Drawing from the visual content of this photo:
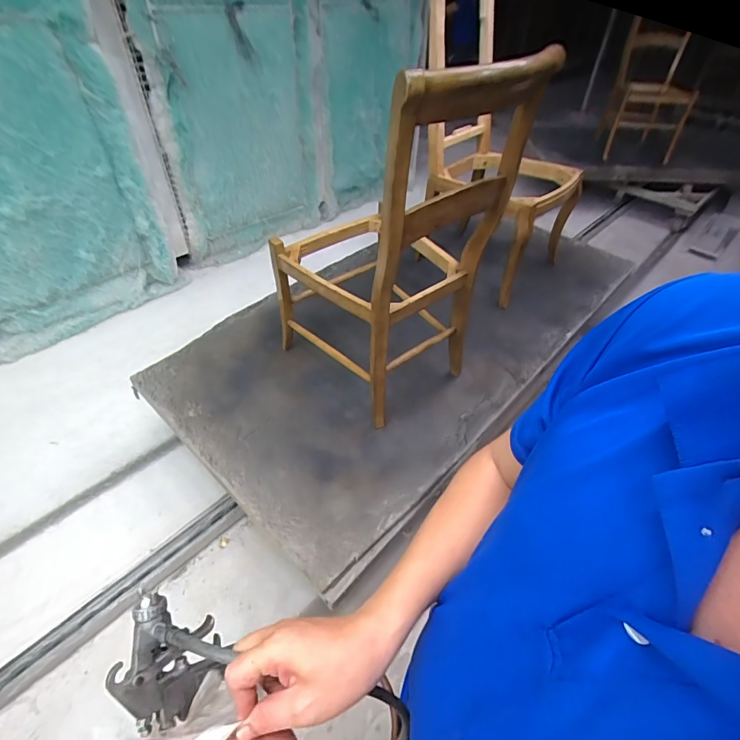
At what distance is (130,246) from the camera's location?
208.4cm

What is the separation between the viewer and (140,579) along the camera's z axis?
50.33 inches

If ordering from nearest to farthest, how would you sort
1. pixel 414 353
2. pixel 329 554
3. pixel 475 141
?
pixel 329 554
pixel 414 353
pixel 475 141

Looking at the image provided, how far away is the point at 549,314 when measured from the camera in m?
1.733

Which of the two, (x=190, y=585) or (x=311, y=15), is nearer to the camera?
(x=190, y=585)

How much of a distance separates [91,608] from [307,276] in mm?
1157

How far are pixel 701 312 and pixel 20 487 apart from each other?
200.5cm

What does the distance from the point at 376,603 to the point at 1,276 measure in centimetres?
223.0

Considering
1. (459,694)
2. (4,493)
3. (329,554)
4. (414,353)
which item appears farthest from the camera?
(4,493)

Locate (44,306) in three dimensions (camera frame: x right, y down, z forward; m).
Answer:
(-1.564, -0.306, 1.975)

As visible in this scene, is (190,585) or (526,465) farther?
(190,585)

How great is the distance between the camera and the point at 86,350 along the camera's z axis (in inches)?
79.93

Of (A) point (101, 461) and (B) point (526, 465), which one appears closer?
(B) point (526, 465)

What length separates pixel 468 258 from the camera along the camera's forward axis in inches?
44.54

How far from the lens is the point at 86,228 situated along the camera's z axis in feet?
6.194

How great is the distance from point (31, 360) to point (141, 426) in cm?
73.0

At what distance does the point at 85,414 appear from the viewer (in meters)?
1.764

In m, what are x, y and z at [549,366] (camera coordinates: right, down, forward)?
(0.666, -0.011, 1.522)

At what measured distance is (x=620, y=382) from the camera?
0.831 ft

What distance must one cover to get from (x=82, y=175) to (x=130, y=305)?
0.681 metres

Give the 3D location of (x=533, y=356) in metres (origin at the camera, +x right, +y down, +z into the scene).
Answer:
(0.596, -0.049, 1.501)

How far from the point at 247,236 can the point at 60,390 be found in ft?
4.485

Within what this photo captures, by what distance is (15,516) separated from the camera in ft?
4.747
